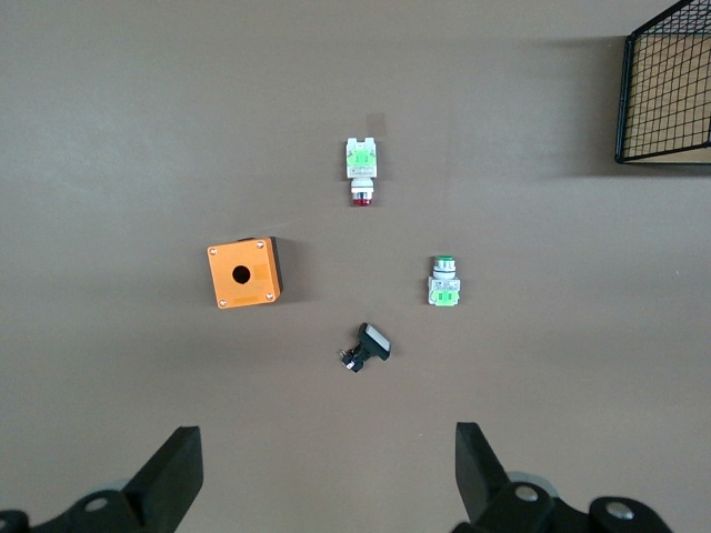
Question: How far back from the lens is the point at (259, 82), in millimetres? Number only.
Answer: 542

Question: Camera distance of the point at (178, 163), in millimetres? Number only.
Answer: 556

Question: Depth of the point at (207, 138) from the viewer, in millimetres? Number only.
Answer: 552

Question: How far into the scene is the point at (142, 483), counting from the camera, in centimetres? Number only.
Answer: 11.5

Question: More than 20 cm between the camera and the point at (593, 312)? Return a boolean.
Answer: True

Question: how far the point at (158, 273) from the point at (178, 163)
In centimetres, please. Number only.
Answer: 14.9

